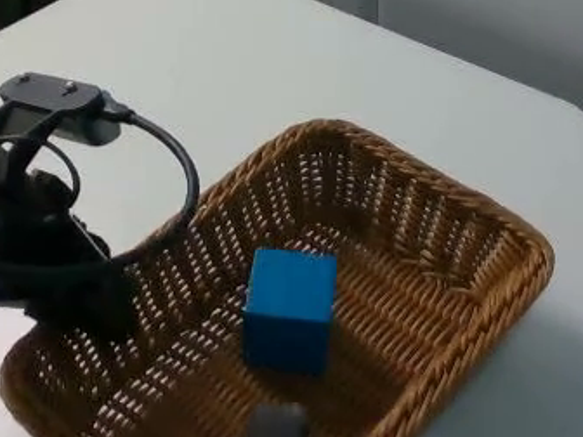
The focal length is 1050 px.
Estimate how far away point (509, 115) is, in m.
0.846
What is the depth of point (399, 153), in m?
0.699
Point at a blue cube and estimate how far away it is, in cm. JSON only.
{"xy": [292, 307], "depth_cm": 61.4}
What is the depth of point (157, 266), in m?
0.646
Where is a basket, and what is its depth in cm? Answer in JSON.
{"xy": [462, 254], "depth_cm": 68.0}
